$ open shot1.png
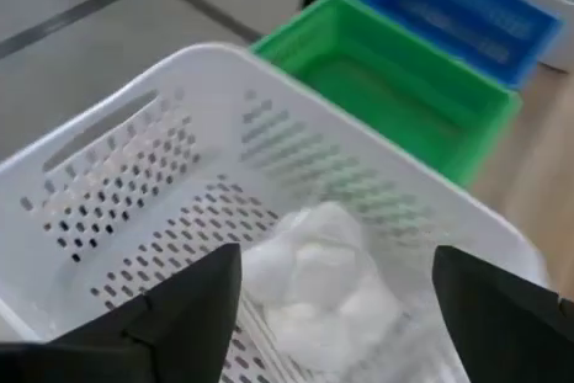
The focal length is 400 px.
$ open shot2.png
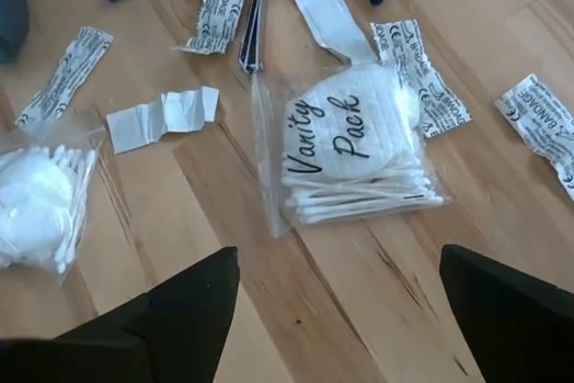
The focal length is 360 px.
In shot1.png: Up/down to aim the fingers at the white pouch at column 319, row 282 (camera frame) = down
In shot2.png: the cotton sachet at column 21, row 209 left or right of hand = left
